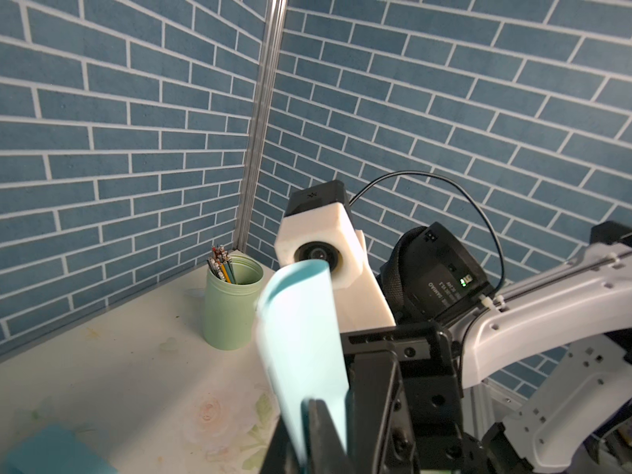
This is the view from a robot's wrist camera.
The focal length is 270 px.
checking depth order, the surface at (x=415, y=241) or the surface at (x=325, y=406) nearer the camera?
Answer:
the surface at (x=325, y=406)
For my depth test, please say which of the surface at (x=484, y=309) and the surface at (x=56, y=406) is the farther object.
Answer:
the surface at (x=56, y=406)
Compute the depth of the surface at (x=111, y=81) in camera coordinates.
Answer:
approx. 42.4 centimeters
Which has the lower depth value, the surface at (x=533, y=241) or the surface at (x=126, y=111)?
Answer:
the surface at (x=126, y=111)
